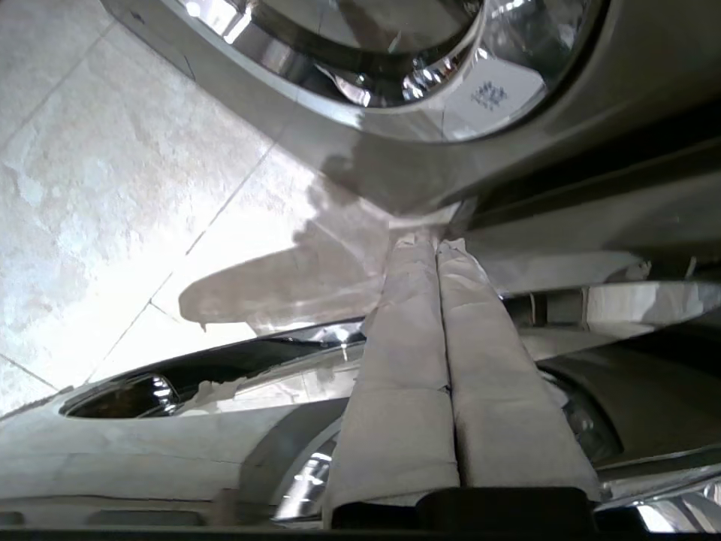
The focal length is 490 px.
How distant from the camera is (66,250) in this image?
0.89 metres

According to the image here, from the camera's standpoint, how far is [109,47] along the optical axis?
2.984ft

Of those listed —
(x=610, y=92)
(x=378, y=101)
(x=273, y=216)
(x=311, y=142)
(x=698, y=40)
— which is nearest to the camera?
(x=698, y=40)

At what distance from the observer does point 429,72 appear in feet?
1.30

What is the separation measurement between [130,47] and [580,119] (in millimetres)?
867

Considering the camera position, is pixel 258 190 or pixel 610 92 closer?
pixel 610 92

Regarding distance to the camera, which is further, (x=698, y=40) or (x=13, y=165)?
(x=13, y=165)

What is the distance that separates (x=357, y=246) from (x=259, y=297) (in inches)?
8.27

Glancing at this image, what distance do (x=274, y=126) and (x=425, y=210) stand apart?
0.963 ft

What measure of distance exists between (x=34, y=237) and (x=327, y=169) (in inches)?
20.69

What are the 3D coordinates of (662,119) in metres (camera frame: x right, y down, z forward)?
(0.202, -0.102, 0.314)

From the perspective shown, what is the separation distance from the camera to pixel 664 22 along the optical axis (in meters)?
0.23

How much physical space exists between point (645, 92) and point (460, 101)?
149mm

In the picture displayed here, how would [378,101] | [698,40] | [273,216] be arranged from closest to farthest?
[698,40], [378,101], [273,216]

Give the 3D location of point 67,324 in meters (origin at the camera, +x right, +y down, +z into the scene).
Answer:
(-0.518, 0.097, 0.883)

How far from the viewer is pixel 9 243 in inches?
34.47

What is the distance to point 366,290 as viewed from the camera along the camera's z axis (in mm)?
940

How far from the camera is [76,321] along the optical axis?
2.904ft

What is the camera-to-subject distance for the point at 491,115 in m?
0.39

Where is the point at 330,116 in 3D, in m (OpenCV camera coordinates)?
(-0.034, -0.179, 0.569)

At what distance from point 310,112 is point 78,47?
1.797ft

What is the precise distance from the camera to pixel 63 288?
88.4 centimetres

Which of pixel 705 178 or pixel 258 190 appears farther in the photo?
pixel 258 190
